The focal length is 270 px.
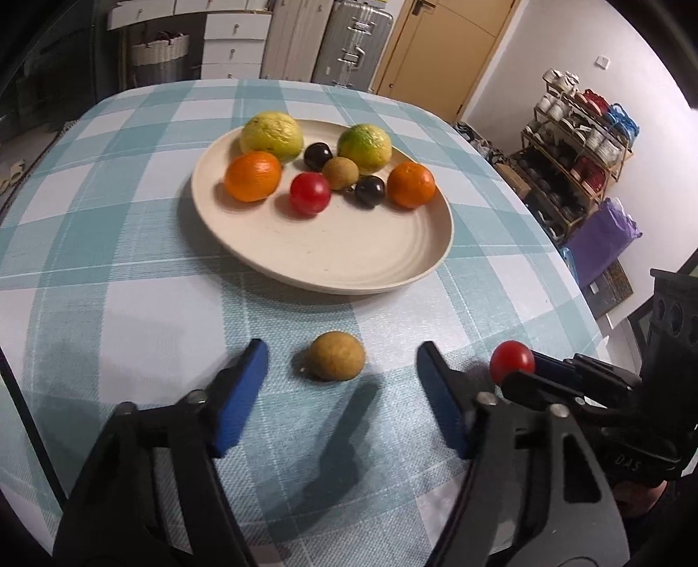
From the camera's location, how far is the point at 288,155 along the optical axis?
0.185m

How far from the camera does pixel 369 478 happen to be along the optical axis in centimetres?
10.1

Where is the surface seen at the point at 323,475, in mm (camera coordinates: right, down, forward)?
(-9, 92, 98)

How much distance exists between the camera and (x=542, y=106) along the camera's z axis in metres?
1.019

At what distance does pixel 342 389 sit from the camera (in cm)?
12.6

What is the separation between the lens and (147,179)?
0.166 metres

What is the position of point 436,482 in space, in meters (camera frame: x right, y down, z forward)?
(0.050, 0.112, 0.105)

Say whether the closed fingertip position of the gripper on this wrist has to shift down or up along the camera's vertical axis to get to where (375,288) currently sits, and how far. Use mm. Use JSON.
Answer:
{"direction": "up", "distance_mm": 28}

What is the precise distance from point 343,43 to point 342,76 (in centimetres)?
20.8

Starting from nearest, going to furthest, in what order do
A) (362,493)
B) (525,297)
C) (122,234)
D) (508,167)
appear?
1. (362,493)
2. (122,234)
3. (525,297)
4. (508,167)

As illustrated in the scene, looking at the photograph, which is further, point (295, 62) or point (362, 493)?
point (295, 62)

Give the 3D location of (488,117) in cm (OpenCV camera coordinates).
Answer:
(124.0, -133.5, 174.9)

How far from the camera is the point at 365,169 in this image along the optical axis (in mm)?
213

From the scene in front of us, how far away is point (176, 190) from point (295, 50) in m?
1.416

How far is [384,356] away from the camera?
0.143 metres

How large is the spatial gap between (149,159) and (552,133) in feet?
6.195

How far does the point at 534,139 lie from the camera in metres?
1.180

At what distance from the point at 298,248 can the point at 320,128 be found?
0.480 ft

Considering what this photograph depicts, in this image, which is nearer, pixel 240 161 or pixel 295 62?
pixel 240 161

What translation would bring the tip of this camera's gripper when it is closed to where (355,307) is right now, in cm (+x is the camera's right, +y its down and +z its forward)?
(0.7, -1.6, 2.6)

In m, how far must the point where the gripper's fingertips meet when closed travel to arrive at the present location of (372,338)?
0.024

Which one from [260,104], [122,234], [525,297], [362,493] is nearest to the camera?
[362,493]

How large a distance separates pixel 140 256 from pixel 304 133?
186 millimetres

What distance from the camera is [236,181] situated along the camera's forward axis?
0.156m

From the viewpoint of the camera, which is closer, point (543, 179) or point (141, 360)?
point (141, 360)

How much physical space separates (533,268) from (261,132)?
30.3 cm

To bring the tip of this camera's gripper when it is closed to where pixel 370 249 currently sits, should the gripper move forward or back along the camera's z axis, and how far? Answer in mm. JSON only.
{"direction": "forward", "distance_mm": 52}
